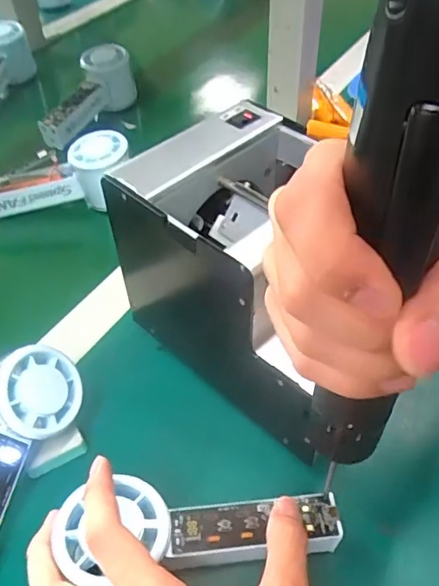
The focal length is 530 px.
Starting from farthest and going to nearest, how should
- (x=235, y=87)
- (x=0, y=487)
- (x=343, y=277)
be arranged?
(x=235, y=87) > (x=0, y=487) > (x=343, y=277)

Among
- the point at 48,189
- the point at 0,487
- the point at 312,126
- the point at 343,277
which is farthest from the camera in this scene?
the point at 312,126

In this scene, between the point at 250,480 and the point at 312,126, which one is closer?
the point at 250,480

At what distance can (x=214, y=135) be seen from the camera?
349 mm

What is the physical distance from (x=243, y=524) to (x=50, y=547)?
0.330ft

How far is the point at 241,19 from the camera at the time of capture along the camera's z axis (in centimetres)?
130.6

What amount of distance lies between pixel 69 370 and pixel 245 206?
156 millimetres

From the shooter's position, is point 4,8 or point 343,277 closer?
point 343,277

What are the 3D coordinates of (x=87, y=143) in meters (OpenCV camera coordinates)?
(-0.128, -0.145, 0.527)

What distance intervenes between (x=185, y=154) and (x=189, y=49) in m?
1.113

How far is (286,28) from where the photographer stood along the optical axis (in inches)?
21.43

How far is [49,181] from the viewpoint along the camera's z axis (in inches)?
20.85

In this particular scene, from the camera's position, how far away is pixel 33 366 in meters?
0.332

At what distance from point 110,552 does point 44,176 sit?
1.311ft

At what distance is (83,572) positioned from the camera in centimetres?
25.2

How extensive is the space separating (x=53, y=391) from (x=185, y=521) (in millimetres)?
118

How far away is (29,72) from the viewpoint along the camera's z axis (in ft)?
2.449

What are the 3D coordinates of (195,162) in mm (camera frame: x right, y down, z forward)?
(-15, -81, 337)

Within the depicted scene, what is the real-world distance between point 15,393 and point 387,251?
0.246 m

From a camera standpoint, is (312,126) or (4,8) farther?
(4,8)

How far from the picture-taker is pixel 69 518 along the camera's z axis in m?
0.270

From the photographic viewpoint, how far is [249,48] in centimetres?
135.4

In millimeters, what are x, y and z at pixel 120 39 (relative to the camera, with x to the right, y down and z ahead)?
(-246, -629, 1359)
